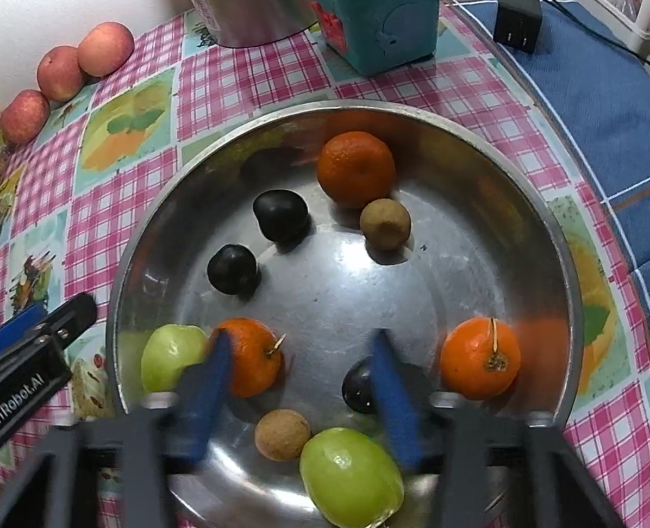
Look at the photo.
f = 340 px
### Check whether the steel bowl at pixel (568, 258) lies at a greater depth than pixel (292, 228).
no

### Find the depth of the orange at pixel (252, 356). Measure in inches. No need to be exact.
roughly 5 inches

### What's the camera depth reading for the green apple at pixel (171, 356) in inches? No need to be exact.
roughly 6 inches

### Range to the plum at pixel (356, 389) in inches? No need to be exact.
roughly 5 inches

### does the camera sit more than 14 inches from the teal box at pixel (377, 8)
no

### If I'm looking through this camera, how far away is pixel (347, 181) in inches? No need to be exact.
roughly 6 inches

